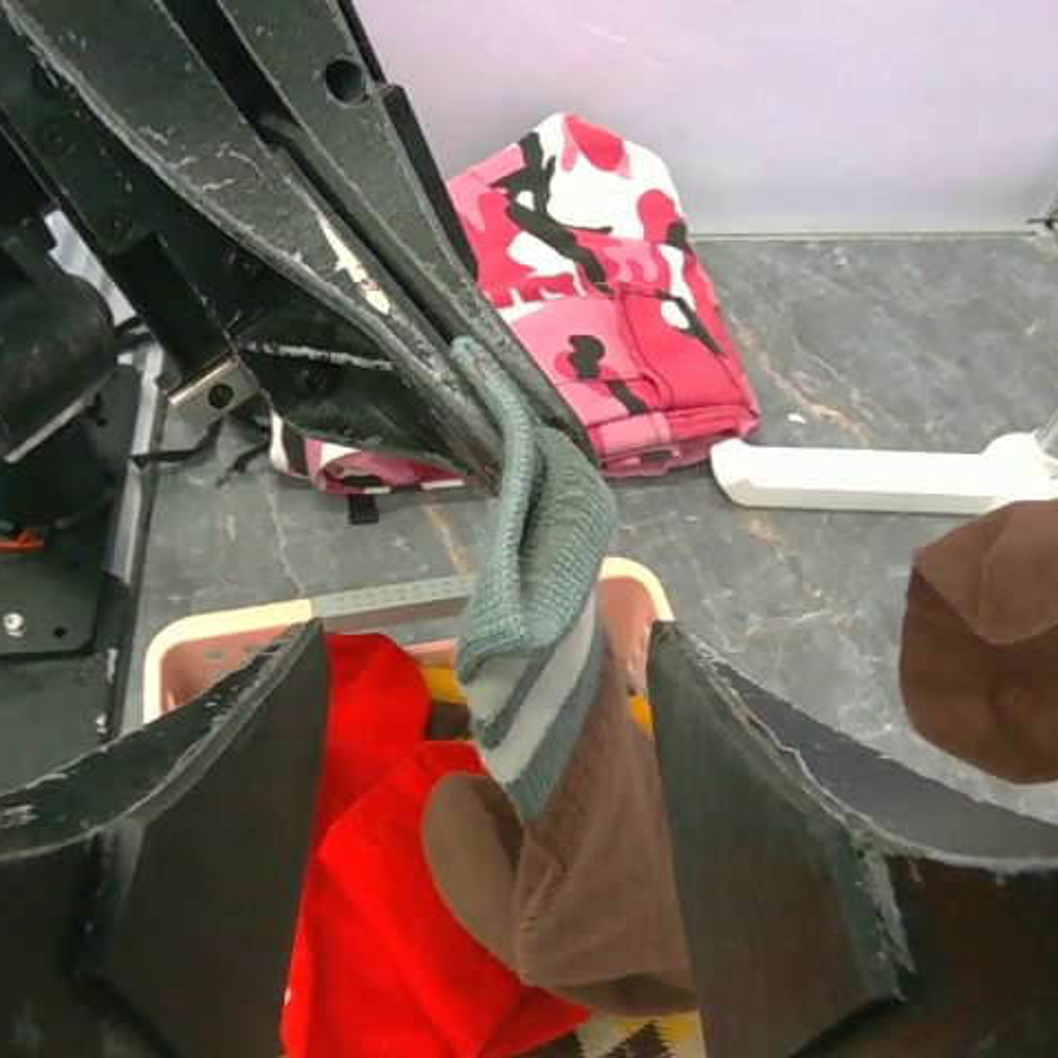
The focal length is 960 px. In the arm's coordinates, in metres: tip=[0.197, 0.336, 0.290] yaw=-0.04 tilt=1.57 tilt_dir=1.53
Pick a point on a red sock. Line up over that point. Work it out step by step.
Red sock: pixel (386, 884)
Spot straight below the gripper: (487, 639)
Gap right in the picture ≈ -0.018 m
Gap up in the picture ≈ 0.022 m (measured parallel to the ground, though from here the point appears below the landing spot)
Picture right, in the arm's axes = (cos(yaw), sin(yaw)) = (cos(-0.04), sin(-0.04)) = (0.999, -0.040)
Picture up, in the arm's axes = (-sin(yaw), cos(yaw)) = (0.040, 0.999)
Move = gap right · picture right + gap up · picture up = -0.018 · (0.999, -0.040) + 0.022 · (0.040, 0.999) = (-0.017, 0.023) m
New position = tip + move = (0.197, 0.336) + (-0.017, 0.023) = (0.180, 0.359) m
Length of the move = √((-0.017)² + 0.023²) = 0.029 m
Lined up before the move (within 0.02 m)? 0.029 ≥ 0.02, so no
